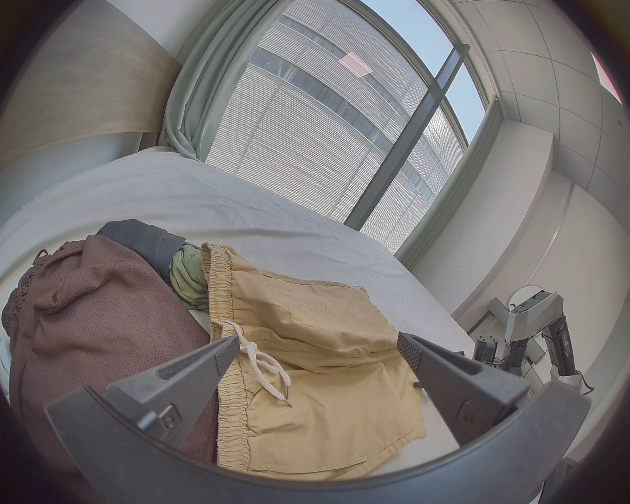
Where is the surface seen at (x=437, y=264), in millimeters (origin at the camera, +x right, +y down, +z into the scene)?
(1488, 148, 1781)

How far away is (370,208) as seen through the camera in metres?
1.46

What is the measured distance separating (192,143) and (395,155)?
1.53m

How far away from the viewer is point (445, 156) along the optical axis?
1433 mm

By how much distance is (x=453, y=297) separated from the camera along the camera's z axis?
154.9 cm

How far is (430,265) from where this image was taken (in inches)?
72.53

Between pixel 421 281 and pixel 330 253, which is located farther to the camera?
pixel 421 281

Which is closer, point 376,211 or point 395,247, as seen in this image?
point 376,211

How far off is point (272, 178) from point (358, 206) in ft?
2.67

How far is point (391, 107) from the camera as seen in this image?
1.08m

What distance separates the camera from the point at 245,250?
0.39 m

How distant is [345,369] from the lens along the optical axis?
24.3 cm

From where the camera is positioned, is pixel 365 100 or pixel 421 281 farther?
pixel 421 281

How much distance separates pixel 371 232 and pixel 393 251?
1.584 feet

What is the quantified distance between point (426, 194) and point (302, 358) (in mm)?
2048

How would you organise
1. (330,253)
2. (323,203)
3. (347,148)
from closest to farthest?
1. (330,253)
2. (347,148)
3. (323,203)

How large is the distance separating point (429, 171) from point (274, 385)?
6.794ft

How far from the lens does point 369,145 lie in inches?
48.81

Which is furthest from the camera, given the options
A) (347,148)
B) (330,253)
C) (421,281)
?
(421,281)

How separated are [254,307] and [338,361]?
14.8 centimetres

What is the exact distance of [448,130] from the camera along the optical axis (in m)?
1.27

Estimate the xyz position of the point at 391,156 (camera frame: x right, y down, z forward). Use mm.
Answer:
(689, -856, 1317)

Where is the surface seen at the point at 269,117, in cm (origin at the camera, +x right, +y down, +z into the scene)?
(-28.2, -86.1, 89.8)
